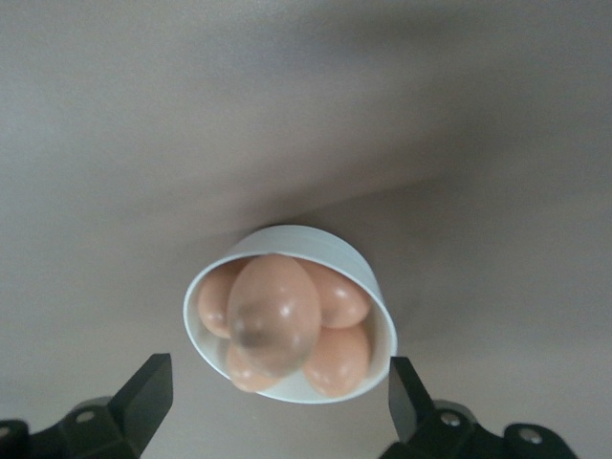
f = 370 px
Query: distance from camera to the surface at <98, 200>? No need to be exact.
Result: ~23 centimeters.
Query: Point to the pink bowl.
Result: There isn't a pink bowl in this view.
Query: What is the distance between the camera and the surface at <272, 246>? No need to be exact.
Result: ~18 centimeters.
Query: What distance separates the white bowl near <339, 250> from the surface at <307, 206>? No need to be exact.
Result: ~3 centimeters.
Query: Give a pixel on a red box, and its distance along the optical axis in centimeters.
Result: I don't see the red box anywhere in the frame.
